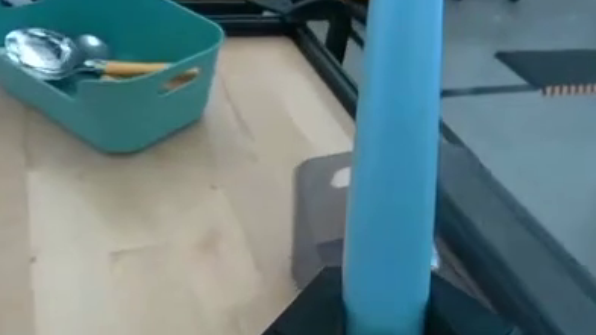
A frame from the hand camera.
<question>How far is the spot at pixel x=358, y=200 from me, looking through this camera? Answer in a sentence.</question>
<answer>The camera sees the spot at pixel x=358, y=200 at a depth of 0.08 m.</answer>
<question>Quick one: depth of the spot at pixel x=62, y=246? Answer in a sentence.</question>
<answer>The camera is separated from the spot at pixel x=62, y=246 by 0.34 m.</answer>
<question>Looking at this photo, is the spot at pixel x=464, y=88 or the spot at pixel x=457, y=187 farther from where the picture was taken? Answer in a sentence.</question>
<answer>Checking the spot at pixel x=464, y=88 against the spot at pixel x=457, y=187, the farther from the camera turns out to be the spot at pixel x=464, y=88.</answer>
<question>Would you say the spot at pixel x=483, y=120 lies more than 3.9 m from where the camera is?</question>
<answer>no</answer>
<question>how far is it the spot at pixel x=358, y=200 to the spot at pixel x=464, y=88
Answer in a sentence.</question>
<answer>In the real scene, the spot at pixel x=358, y=200 and the spot at pixel x=464, y=88 are separated by 2.55 m, point to point.</answer>
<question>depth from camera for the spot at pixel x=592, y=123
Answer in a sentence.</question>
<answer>The photo places the spot at pixel x=592, y=123 at a depth of 2.42 m.</answer>
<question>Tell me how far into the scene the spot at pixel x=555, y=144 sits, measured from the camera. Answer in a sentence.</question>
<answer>In camera coordinates, the spot at pixel x=555, y=144 has a depth of 2.20 m.</answer>
